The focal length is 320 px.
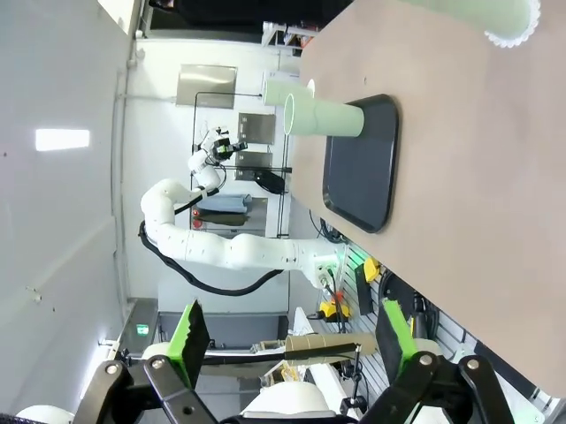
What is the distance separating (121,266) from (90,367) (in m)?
1.664

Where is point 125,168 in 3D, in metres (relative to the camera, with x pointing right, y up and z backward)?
(-2.249, 0.766, -4.067)

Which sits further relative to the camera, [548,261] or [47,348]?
[47,348]

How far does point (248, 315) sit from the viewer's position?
484.9 centimetres

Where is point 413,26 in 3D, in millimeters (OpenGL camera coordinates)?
(217, 334, -445)

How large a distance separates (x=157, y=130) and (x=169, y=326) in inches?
117.24

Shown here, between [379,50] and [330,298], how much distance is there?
0.795 metres

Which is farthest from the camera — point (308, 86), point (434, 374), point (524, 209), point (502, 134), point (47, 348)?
point (47, 348)

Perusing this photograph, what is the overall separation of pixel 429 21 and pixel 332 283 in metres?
0.861

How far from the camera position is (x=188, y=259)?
3.428 ft

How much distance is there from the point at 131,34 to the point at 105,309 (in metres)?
3.749

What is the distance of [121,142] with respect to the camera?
3.917 meters

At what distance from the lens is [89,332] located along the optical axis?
3.035m

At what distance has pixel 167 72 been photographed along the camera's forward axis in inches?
152.64

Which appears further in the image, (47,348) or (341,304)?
(47,348)

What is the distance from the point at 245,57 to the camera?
4.021 meters

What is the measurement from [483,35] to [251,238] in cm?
87.7

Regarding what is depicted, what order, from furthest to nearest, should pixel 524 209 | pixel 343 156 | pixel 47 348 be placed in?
pixel 47 348
pixel 343 156
pixel 524 209

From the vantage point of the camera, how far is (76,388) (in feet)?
8.093

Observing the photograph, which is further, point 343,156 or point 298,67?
point 298,67

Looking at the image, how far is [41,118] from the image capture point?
1.921m

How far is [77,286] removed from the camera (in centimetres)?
279.4

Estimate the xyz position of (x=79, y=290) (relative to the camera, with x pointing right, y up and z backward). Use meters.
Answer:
(-2.172, -0.706, -2.839)
